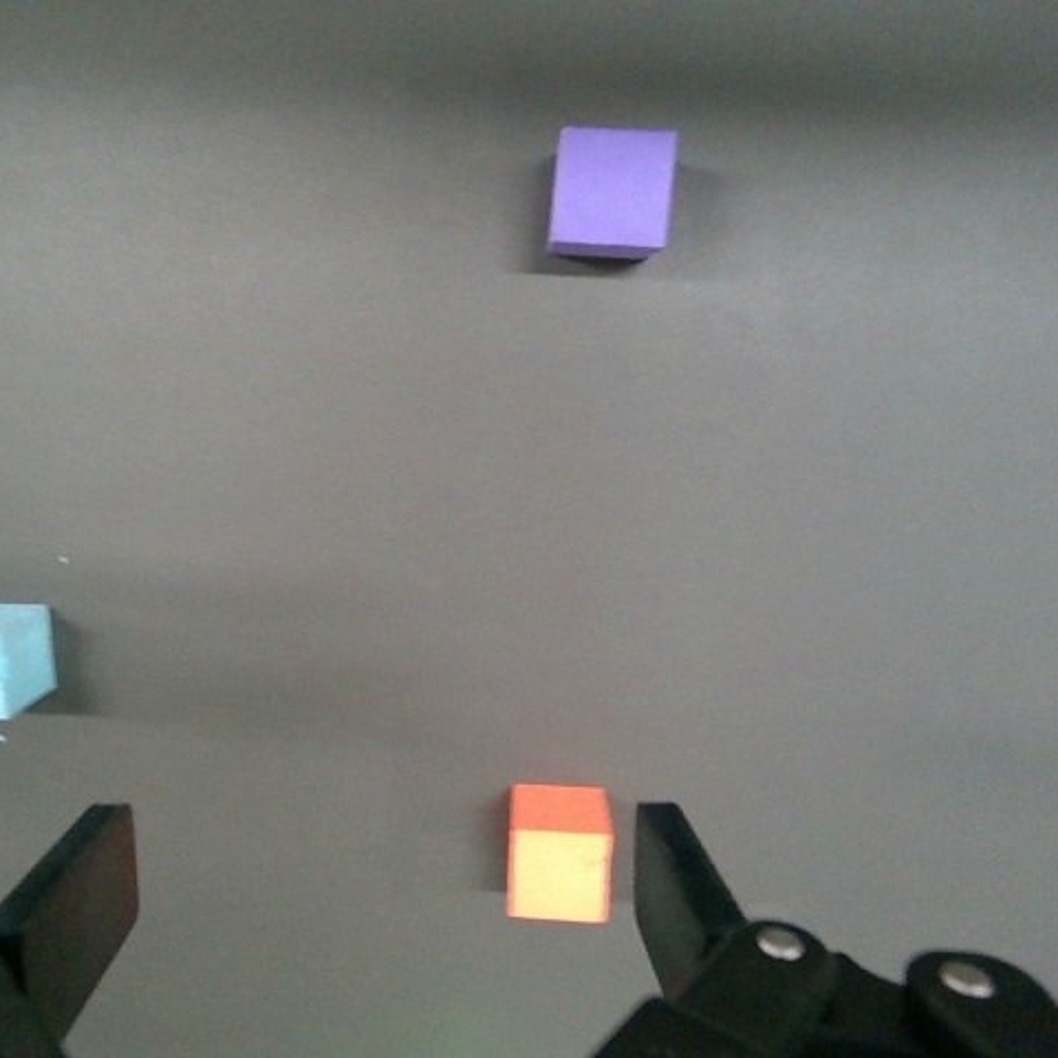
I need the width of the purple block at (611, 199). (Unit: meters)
About 0.063 meters.

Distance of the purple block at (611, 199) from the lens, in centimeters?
About 46.1 centimeters.

